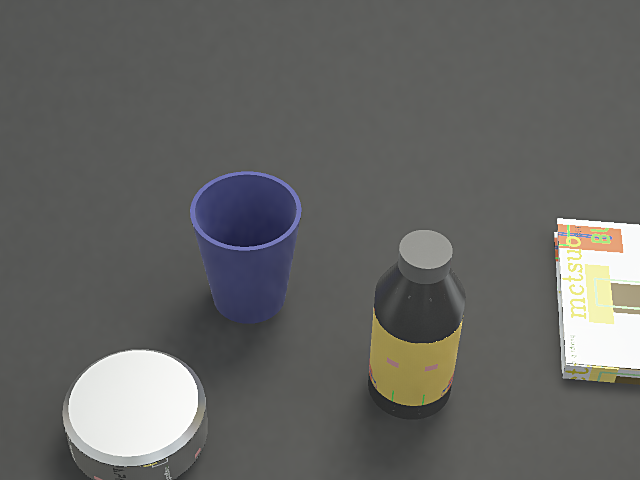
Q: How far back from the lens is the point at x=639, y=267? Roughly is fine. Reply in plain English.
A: It's 0.81 metres away.
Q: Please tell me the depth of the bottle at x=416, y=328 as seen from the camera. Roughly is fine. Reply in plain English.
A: About 0.68 metres from the camera.
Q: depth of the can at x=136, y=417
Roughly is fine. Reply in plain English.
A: Estimated at 0.70 metres.
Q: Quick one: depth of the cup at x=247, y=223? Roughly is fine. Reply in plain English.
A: 0.80 metres or so.
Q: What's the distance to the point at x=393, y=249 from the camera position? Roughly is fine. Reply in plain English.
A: Its depth is about 0.84 metres.
